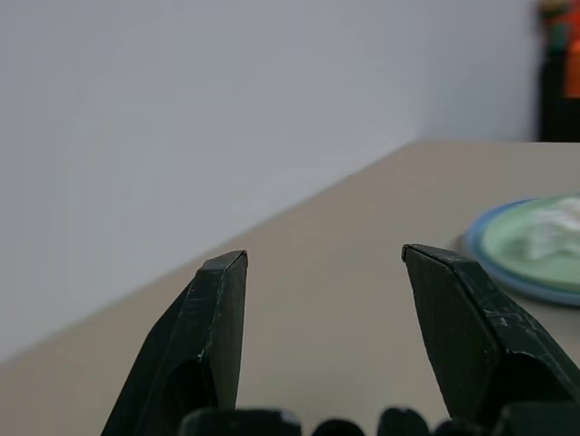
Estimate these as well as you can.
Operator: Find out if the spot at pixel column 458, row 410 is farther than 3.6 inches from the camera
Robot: no
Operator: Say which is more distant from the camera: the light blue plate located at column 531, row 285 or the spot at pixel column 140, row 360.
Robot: I think the light blue plate located at column 531, row 285.
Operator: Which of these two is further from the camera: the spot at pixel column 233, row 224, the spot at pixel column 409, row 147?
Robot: The spot at pixel column 409, row 147 is further away.
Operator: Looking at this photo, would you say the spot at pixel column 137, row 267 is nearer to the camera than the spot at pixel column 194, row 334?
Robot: no
